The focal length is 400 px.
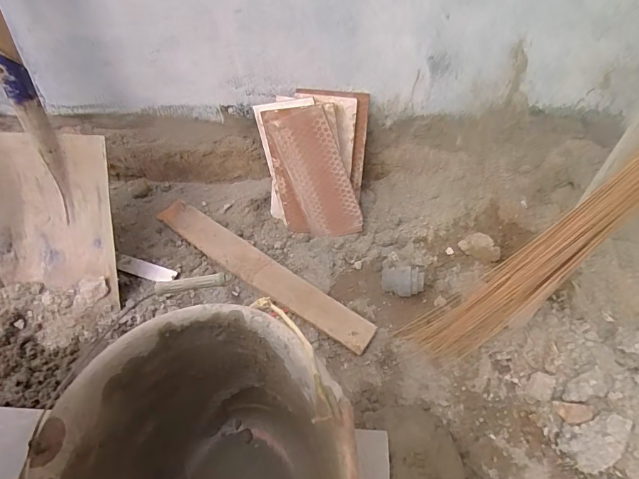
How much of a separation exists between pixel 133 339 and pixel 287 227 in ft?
1.50

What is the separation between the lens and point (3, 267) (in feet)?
2.43

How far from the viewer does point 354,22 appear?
64.3 centimetres

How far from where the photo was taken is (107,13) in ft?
2.15

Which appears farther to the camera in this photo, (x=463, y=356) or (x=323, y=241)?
(x=323, y=241)

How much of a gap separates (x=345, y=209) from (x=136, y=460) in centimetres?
51.1

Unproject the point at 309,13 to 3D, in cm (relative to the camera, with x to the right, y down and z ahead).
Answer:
(-1.5, -36.0, 64.2)

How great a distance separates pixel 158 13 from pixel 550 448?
0.89 metres

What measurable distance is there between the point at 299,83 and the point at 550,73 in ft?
1.35

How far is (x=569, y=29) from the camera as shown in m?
0.61

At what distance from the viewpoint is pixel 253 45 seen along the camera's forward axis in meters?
0.67

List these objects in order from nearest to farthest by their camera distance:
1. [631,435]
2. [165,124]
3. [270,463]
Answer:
[270,463]
[631,435]
[165,124]

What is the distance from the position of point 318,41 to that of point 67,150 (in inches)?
17.75

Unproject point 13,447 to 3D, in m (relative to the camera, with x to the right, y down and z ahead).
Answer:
(-0.391, 0.267, 0.517)

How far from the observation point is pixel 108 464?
1.303ft

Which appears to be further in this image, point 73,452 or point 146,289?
point 146,289

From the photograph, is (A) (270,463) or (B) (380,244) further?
(B) (380,244)

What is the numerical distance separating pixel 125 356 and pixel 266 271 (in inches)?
14.31

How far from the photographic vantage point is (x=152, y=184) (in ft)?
2.87

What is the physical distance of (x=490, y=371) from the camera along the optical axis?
0.64m

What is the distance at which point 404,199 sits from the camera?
2.672ft

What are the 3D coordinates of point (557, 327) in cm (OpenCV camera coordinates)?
(37.6, 13.9, 63.9)

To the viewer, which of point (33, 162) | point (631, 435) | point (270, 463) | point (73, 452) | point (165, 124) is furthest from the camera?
point (165, 124)
